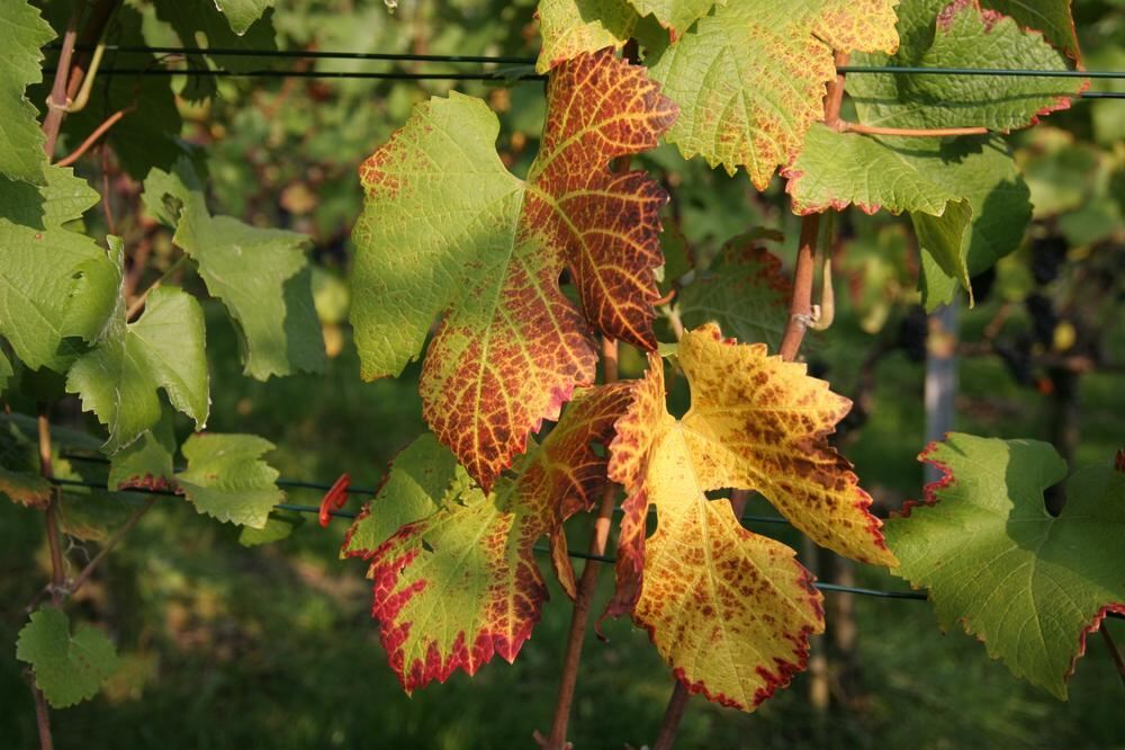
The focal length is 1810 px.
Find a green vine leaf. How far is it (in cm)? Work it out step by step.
Position in the image: (510, 256)
Edge pixels: (429, 421), (611, 53)
Size in the image = sqrt((611 - 429)^2 + (421 - 53)^2) = 411 px
Physical size: about 13.6 cm
Depth = focal length * physical size / size in the image = 1810 * 13.6 / 411 = 59.9 cm
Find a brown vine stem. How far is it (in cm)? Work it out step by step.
Position in the image: (788, 356)
Edge pixels: (669, 744), (844, 57)
Size in the image = sqrt((844 - 669)^2 + (744 - 57)^2) = 709 px
Physical size: about 25.6 cm
Depth = focal length * physical size / size in the image = 1810 * 25.6 / 709 = 65.4 cm
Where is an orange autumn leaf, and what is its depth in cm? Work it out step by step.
Position in the image: (700, 537)
Edge pixels: (727, 703), (737, 345)
Size in the image = sqrt((737 - 727)^2 + (703 - 345)^2) = 358 px
Physical size: about 11.9 cm
Depth = focal length * physical size / size in the image = 1810 * 11.9 / 358 = 60.2 cm
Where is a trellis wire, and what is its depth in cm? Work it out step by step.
Position in the image: (541, 551)
Edge pixels: (55, 483), (919, 598)
Size in the image = sqrt((919 - 55)^2 + (598 - 483)^2) = 872 px
Physical size: about 35.3 cm
Depth = focal length * physical size / size in the image = 1810 * 35.3 / 872 = 73.3 cm
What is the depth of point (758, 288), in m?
0.723
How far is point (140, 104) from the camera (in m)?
0.814
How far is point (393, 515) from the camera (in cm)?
65.5
